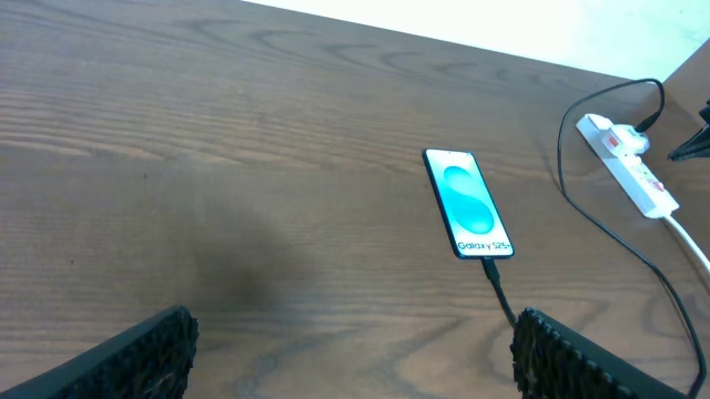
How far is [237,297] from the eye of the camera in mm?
293

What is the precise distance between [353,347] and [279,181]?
0.179 m

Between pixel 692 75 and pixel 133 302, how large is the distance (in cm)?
119.3

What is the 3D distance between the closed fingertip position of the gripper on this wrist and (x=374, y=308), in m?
0.236

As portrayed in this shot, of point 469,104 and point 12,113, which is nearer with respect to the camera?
point 12,113

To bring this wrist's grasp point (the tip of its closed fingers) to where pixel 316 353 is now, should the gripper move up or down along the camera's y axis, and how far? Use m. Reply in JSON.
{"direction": "down", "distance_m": 0.087}

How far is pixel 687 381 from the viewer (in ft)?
1.230

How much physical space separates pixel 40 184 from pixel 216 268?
0.539 ft

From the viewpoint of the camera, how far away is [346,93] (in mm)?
501

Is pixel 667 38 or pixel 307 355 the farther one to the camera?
pixel 667 38

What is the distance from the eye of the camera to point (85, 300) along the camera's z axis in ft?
0.848

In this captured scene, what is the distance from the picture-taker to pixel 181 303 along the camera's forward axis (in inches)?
10.90

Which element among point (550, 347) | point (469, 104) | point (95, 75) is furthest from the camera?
point (469, 104)

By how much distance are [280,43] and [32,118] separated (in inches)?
12.19

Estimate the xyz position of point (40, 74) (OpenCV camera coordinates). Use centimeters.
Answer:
(-32.5, -12.9, 36.6)

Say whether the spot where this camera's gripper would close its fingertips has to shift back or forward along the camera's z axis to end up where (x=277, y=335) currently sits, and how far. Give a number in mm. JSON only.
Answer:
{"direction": "forward", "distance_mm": 189}

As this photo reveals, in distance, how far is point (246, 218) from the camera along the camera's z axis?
0.338m

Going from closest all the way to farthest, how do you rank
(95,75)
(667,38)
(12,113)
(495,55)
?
(12,113), (95,75), (495,55), (667,38)

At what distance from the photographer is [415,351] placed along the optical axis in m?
0.309

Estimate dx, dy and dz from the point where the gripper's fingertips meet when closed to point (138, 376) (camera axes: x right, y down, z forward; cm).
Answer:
(-4.4, 0.2, -2.2)

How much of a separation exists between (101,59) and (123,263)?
0.265m

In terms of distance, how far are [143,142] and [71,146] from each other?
0.191 feet

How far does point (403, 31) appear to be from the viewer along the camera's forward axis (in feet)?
2.177

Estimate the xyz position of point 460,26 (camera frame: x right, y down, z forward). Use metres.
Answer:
(0.197, -0.334, 0.685)

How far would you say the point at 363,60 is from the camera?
565 millimetres

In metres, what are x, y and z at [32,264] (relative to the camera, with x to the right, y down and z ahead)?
(-0.239, 0.047, 0.262)
